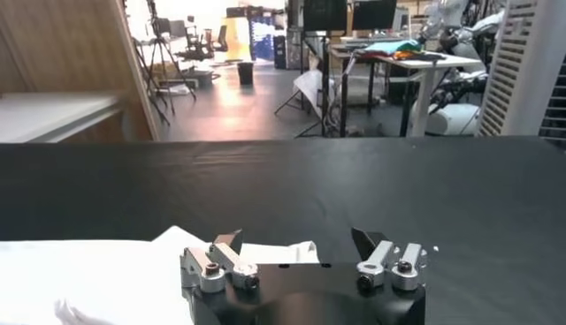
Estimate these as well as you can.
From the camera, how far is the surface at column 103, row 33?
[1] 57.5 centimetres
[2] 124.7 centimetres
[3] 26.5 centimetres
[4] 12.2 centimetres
[2]
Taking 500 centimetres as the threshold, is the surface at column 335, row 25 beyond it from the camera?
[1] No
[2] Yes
[1]
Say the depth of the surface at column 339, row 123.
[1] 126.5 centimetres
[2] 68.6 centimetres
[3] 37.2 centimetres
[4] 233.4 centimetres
[4]
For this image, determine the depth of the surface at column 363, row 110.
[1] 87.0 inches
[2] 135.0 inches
[2]
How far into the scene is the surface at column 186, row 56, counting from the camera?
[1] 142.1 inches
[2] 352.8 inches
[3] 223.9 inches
[3]
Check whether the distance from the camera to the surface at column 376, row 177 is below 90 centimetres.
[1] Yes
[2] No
[1]
